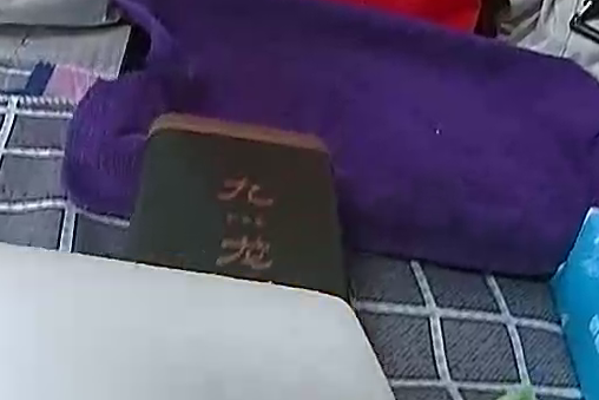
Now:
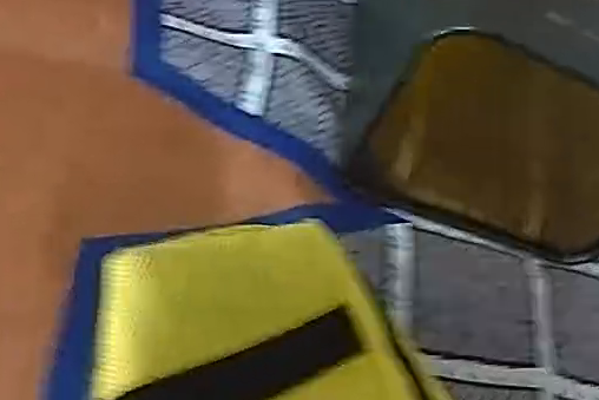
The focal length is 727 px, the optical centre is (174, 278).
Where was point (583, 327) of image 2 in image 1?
out of view
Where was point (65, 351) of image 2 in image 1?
out of view
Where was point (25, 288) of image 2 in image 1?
out of view
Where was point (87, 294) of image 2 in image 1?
out of view
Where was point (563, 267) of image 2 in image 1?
out of view
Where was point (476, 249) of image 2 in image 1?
out of view
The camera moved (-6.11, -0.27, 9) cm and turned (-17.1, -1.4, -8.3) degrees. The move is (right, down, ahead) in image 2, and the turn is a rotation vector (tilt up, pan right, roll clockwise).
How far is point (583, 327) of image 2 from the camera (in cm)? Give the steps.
Same point in image 1: out of view, so can't triangulate
Depth ≈ 17.5 cm
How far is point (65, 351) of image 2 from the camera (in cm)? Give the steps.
Same point in image 1: out of view, so can't triangulate
Depth ≈ 14.4 cm
